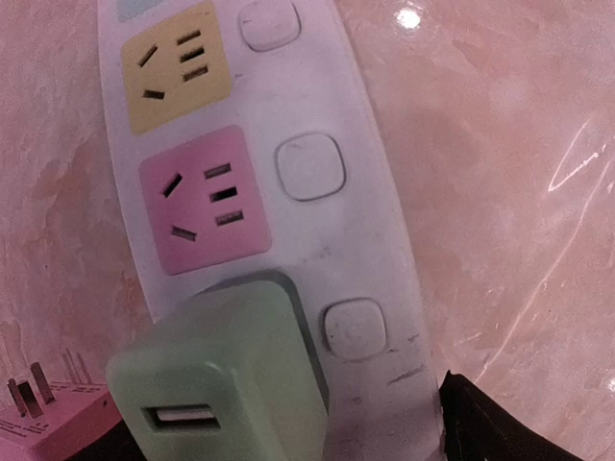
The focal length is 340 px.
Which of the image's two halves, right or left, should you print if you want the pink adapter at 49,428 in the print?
left

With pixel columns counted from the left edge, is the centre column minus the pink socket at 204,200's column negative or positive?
positive

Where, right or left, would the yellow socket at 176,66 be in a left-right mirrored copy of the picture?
right

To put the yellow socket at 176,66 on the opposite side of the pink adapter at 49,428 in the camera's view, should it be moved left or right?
left

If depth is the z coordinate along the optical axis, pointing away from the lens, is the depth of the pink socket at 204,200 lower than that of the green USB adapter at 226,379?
no

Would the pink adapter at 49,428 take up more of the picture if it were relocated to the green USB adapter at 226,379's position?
yes

